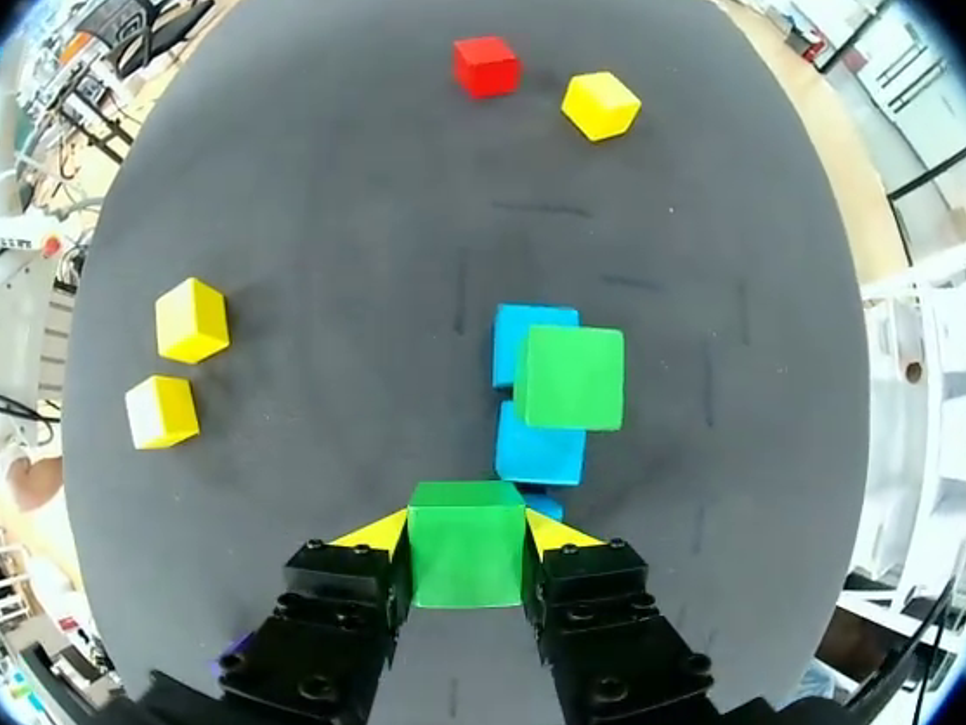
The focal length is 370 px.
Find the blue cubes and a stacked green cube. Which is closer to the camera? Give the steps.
Blue cubes: at (538, 448), depth ≈ 13.2 cm
Stacked green cube: at (571, 373), depth ≈ 10.5 cm
Compare the depths: 10.5 < 13.2
Closer to the camera: stacked green cube
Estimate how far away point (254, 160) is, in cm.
16.8
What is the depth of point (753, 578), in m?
0.159
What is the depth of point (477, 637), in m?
0.152
